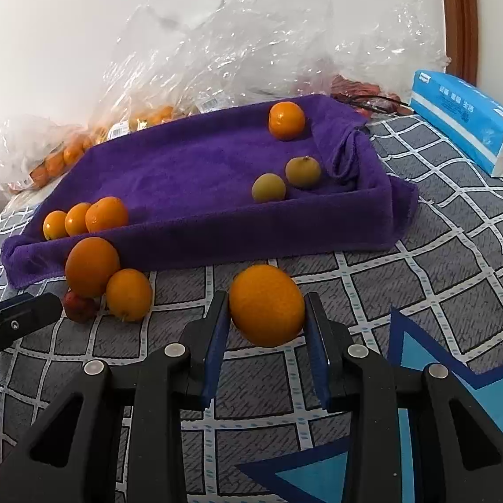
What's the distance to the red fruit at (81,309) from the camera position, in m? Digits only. 0.15
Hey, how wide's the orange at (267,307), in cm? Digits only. 3
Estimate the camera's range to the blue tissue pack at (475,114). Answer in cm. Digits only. 18
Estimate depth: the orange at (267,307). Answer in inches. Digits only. 4
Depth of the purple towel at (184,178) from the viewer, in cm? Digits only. 26
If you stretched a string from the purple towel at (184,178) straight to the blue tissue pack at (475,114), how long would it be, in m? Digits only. 0.30
